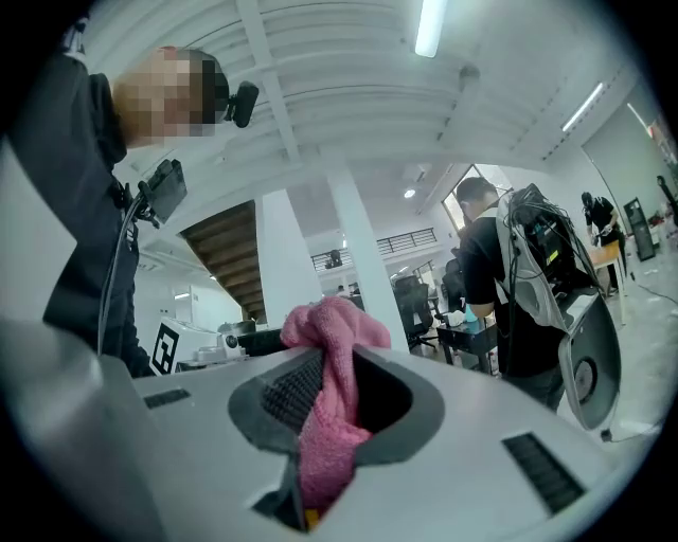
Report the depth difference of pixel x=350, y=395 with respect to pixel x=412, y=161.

-1.62 m

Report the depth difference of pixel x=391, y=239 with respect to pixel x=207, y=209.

5.80 m

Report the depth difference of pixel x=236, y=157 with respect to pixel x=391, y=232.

-6.03 m

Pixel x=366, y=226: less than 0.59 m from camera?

No

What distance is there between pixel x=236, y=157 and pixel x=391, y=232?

7.05 m

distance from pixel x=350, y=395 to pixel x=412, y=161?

2.36 m

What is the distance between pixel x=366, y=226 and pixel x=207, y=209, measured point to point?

1.85 m

